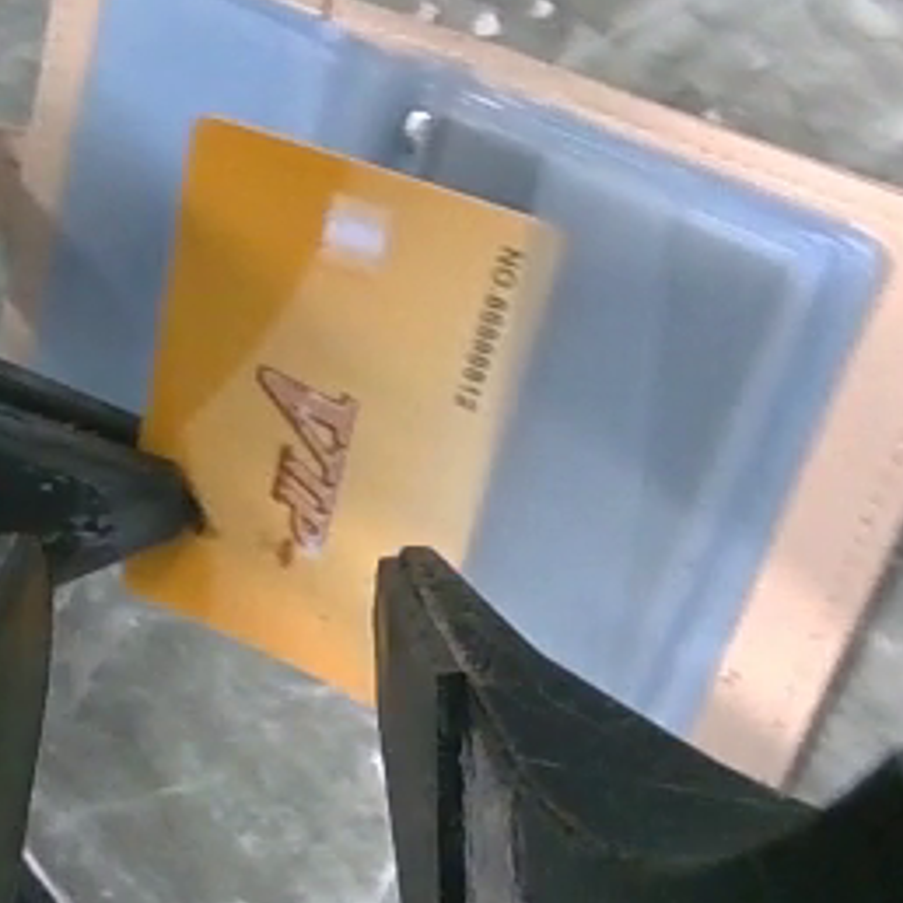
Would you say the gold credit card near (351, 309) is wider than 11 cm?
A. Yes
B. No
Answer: B
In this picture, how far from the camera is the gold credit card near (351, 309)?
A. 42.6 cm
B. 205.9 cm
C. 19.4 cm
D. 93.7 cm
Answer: C
